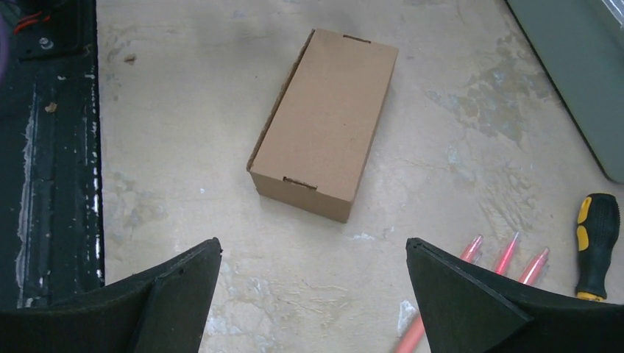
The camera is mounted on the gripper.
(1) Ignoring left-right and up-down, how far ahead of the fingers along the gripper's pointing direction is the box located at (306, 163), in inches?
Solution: About 4.6 inches, forward only.
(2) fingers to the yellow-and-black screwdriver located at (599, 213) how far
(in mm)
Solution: 290 millimeters in a straight line.
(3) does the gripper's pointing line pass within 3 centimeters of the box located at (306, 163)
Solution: no
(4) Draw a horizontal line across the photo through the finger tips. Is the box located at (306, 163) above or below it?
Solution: In the photo, the box located at (306, 163) is above the finger tips.
